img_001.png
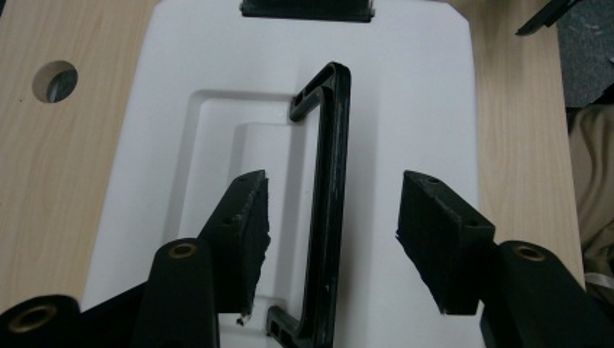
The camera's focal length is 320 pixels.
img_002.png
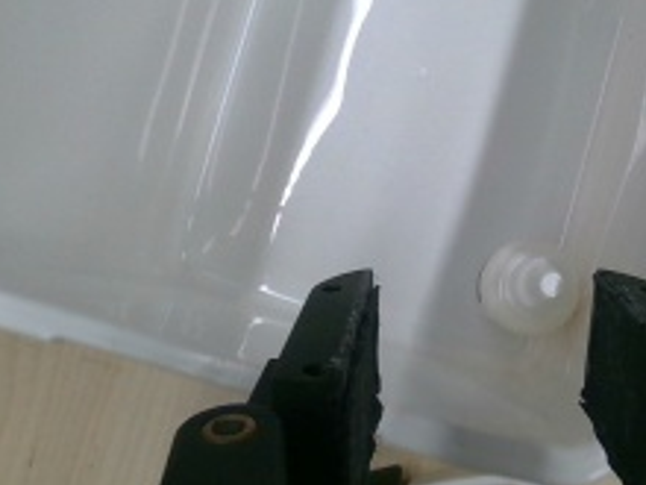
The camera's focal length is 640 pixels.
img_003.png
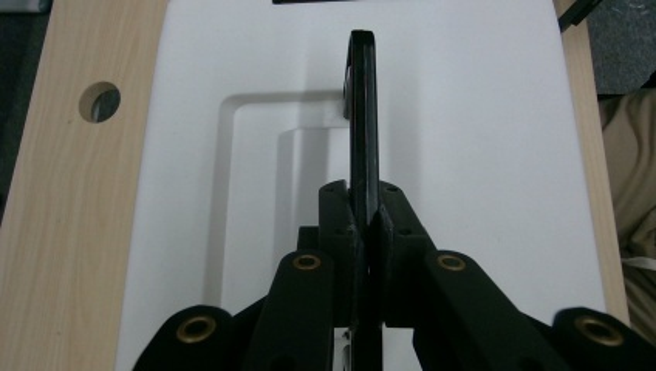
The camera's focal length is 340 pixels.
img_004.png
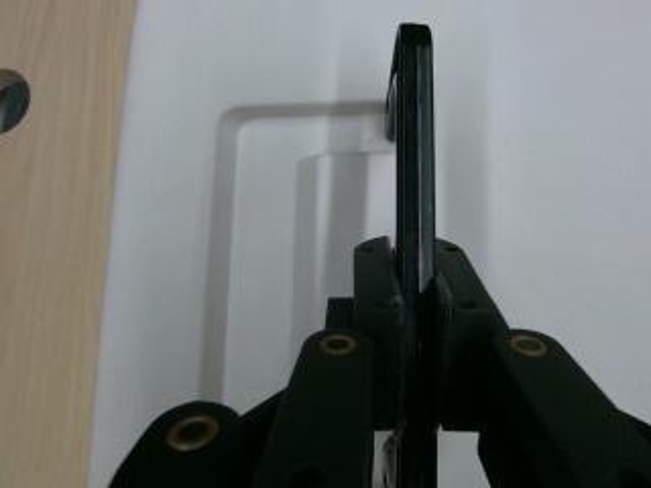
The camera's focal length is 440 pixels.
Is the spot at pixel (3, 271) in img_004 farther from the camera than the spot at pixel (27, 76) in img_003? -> nope
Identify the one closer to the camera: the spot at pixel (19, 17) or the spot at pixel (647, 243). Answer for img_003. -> spot at pixel (647, 243)
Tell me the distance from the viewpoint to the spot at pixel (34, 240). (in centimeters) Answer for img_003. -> 34.3
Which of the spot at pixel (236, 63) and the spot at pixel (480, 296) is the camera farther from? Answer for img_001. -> spot at pixel (236, 63)
